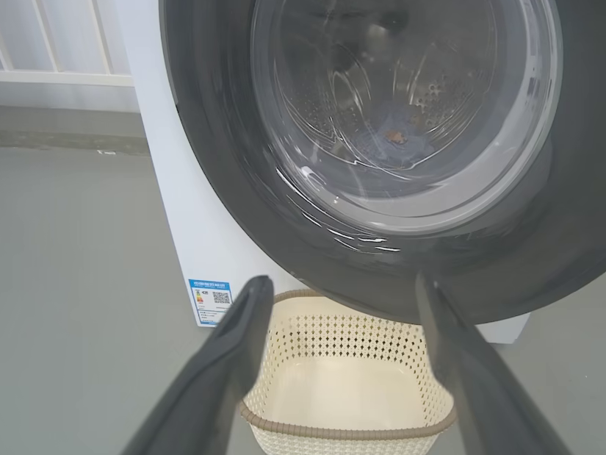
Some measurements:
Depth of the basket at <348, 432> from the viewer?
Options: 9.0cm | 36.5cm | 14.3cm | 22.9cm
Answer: 36.5cm
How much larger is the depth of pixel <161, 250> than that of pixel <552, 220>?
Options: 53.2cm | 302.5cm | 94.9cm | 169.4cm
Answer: 53.2cm
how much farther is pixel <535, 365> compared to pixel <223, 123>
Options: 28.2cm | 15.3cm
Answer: 15.3cm
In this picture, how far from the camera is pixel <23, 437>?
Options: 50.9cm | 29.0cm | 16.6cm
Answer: 50.9cm
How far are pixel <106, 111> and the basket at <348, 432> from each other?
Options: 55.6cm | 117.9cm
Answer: 117.9cm
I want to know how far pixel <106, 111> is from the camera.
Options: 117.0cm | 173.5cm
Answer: 117.0cm
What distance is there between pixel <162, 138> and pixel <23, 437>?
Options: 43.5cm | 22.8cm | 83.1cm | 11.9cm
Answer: 43.5cm
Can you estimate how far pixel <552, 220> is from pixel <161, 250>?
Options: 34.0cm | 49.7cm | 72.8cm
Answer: 72.8cm
